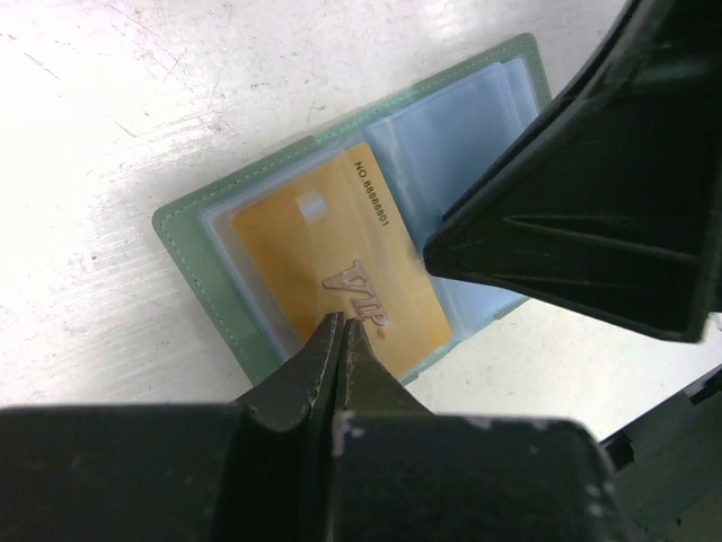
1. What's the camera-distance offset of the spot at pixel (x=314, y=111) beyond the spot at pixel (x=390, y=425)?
Behind the spot at pixel (x=390, y=425), at a greater camera distance, sits the spot at pixel (x=314, y=111), by 119 millimeters.
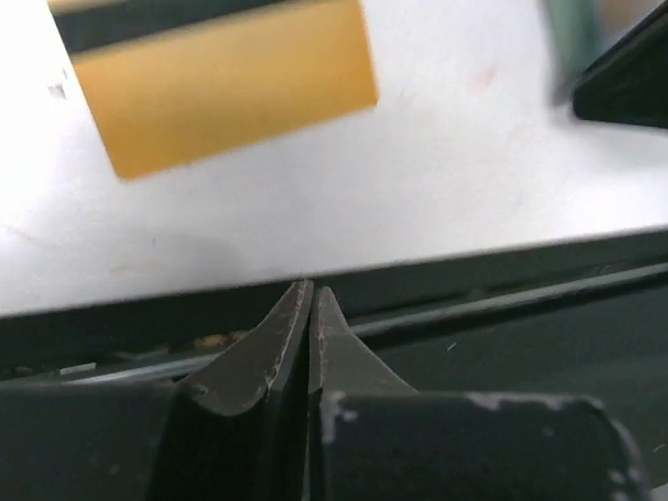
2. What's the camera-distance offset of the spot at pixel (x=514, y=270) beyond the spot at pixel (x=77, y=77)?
Behind the spot at pixel (x=77, y=77), at a greater camera distance, sits the spot at pixel (x=514, y=270), by 76 millimeters.
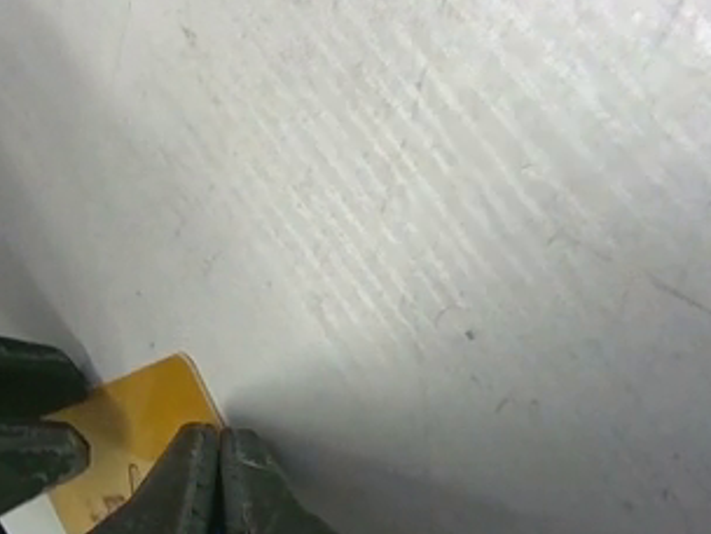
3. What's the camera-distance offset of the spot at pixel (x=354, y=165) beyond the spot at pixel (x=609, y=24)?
Behind the spot at pixel (x=609, y=24), at a greater camera distance, sits the spot at pixel (x=354, y=165), by 26 millimeters.
